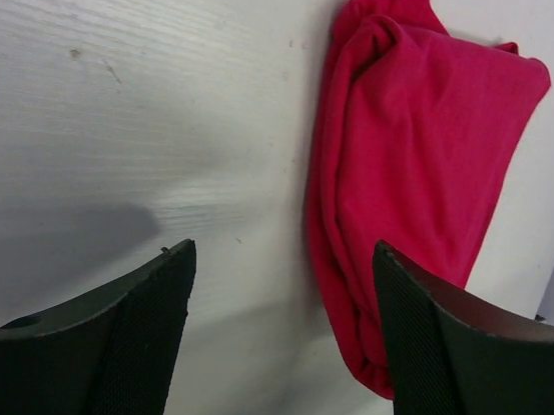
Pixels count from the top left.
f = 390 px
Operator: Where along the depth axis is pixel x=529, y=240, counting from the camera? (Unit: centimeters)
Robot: 52.2cm
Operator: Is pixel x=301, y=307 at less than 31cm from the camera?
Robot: yes
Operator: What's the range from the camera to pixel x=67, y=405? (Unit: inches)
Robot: 2.7in
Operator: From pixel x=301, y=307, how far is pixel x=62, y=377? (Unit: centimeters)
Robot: 18.1cm
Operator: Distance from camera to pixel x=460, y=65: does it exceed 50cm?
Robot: no
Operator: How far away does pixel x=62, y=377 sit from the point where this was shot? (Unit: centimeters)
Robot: 6.7cm
